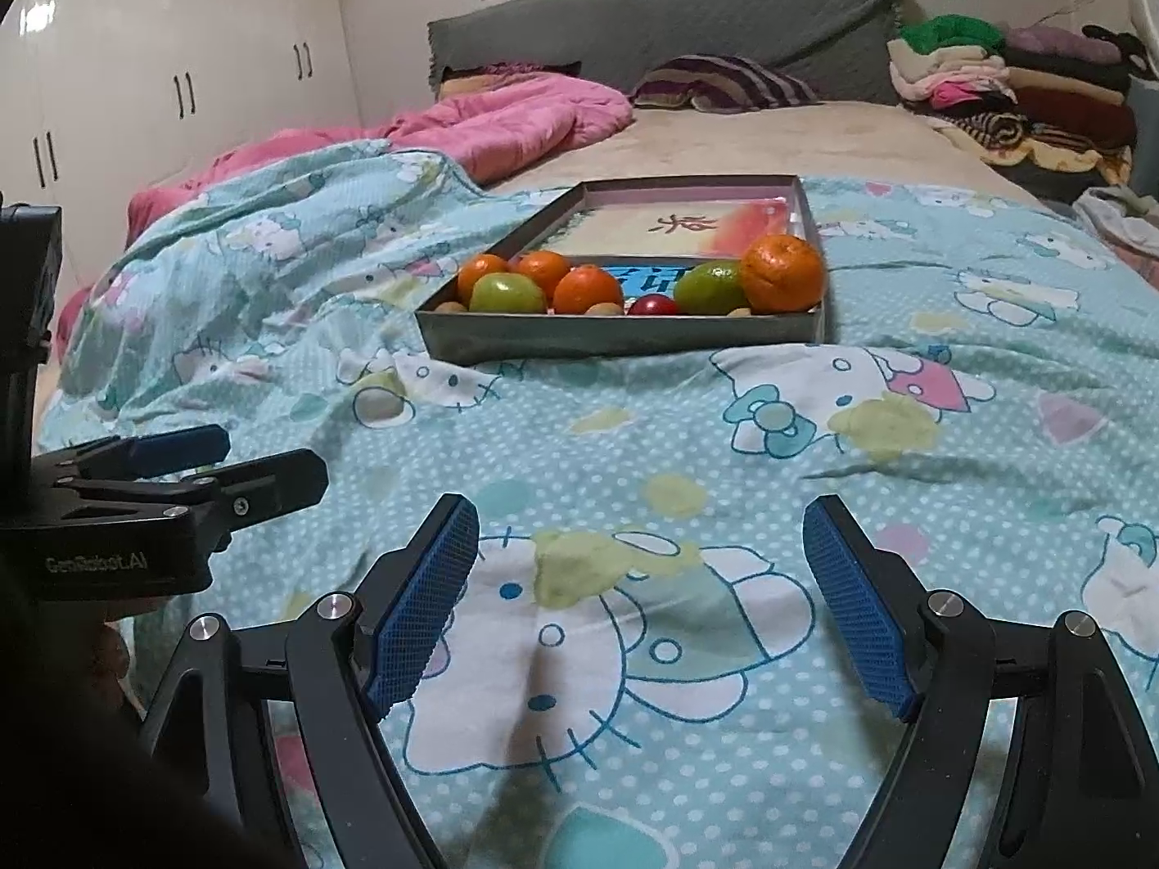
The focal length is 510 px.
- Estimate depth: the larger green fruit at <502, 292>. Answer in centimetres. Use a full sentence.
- Seen from the camera, the larger green fruit at <502, 292> lies at a depth of 27.0 cm.
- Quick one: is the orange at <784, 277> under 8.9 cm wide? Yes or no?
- yes
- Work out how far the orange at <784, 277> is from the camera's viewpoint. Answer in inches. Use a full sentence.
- The estimated depth of the orange at <784, 277> from the camera is 8.4 in.
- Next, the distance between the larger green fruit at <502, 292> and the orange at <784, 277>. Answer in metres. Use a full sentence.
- The real-world distance between the larger green fruit at <502, 292> and the orange at <784, 277> is approximately 0.151 m.
